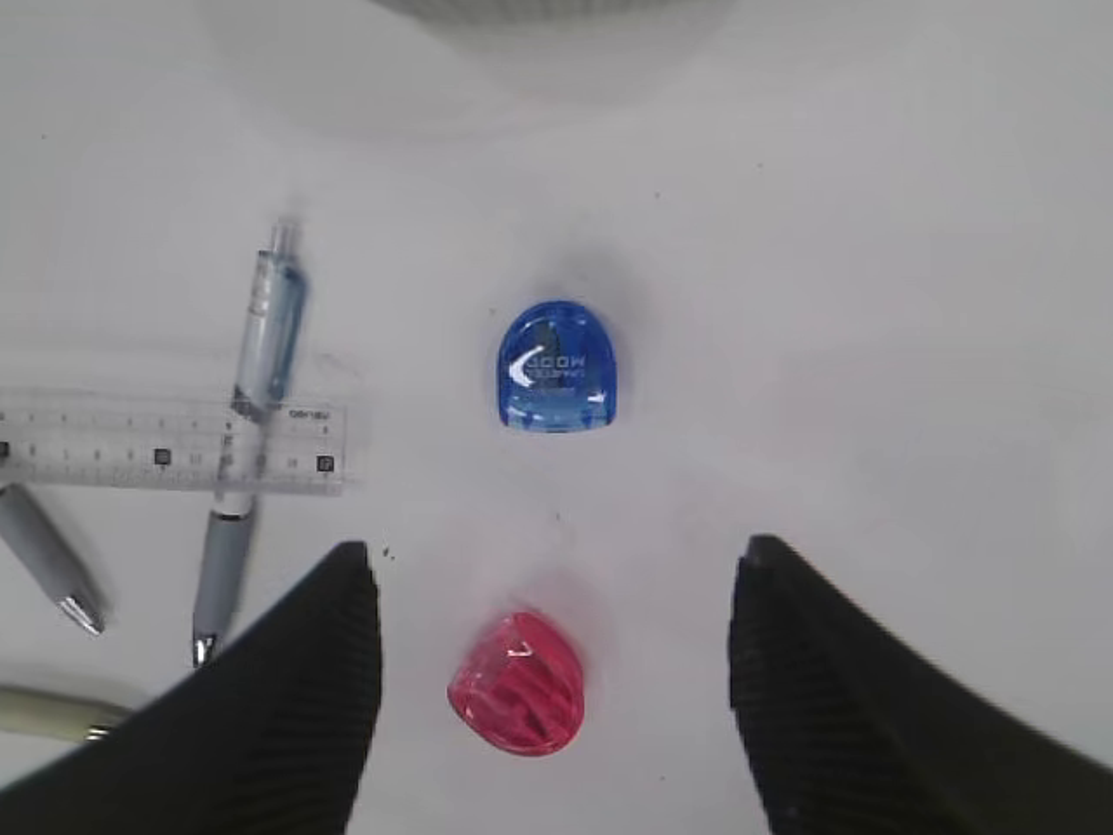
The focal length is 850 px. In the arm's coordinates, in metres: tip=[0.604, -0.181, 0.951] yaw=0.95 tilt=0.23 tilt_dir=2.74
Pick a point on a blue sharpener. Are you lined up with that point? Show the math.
Blue sharpener: pixel (557, 367)
Spot straight below the gripper: (565, 377)
Error right in the picture ≈ -0.002 m
Error up in the picture ≈ 0.002 m
Picture right, in the arm's axes = (cos(yaw), sin(yaw)) = (cos(0.95), sin(0.95)) = (0.582, 0.813)
Picture up, in the arm's axes = (-sin(yaw), cos(yaw)) = (-0.813, 0.582)
Move = error right × picture right + error up × picture up = -0.002 × (0.582, 0.813) + 0.002 × (-0.813, 0.582) = (-0.003, 0.000) m
Target = tip + move = (0.604, -0.181) + (-0.003, 0.000) = (0.601, -0.181) m
Length of the move = √((-0.003)² + 0.000²) = 0.003 m
Lined up (within 0.02 m)? 0.003 < 0.02, so yes
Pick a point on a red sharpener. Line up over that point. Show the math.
Red sharpener: pixel (520, 681)
Spot straight below the gripper: (565, 377)
Error right in the picture ≈ -0.014 m
Error up in the picture ≈ -0.096 m
Picture right, in the arm's axes = (cos(yaw), sin(yaw)) = (cos(0.95), sin(0.95)) = (0.582, 0.813)
Picture up, in the arm's axes = (-sin(yaw), cos(yaw)) = (-0.813, 0.582)
Move = error right × picture right + error up × picture up = -0.014 × (0.582, 0.813) + (-0.096) × (-0.813, 0.582) = (0.070, -0.067) m
Target = tip + move = (0.604, -0.181) + (0.070, -0.067) = (0.674, -0.248) m
Length of the move = √(0.070² + (-0.067)²) = 0.097 m
Lined up to begin with (within 0.02 m)? 0.097 ≥ 0.02, so no
